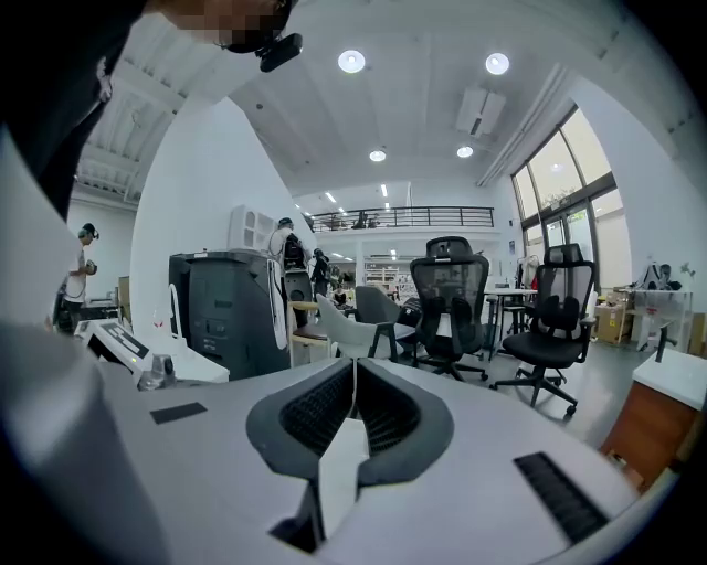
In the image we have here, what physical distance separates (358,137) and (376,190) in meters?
2.179

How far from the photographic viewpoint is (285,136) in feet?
13.987

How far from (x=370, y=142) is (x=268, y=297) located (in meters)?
6.015

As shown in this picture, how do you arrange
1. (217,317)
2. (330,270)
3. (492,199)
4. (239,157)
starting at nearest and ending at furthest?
1. (217,317)
2. (239,157)
3. (330,270)
4. (492,199)

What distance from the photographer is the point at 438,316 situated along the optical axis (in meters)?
1.075

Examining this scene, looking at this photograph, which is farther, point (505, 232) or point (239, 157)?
point (505, 232)

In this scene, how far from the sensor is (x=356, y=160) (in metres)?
5.605

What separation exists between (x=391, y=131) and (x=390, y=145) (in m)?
0.554

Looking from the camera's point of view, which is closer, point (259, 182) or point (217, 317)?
point (217, 317)

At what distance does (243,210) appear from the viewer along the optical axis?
2.079 metres

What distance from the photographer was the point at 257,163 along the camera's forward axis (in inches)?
100.64

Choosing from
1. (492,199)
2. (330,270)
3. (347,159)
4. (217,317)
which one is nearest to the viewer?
(217,317)

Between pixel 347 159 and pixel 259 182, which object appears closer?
pixel 259 182

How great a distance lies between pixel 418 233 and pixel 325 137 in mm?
4549

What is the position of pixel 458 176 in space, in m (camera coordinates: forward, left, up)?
(4.925, -3.746, 3.707)

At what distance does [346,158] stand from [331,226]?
9.118 ft

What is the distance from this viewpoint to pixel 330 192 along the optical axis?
6.622 m

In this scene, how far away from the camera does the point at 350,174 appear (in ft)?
19.412

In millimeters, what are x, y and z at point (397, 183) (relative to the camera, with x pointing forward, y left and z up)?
(5899, -1628, 3685)

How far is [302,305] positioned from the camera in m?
1.211

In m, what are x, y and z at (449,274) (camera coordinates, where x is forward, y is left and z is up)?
(1.000, -0.606, 0.028)

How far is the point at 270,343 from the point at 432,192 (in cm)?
669.8

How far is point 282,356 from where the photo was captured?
1.271 m
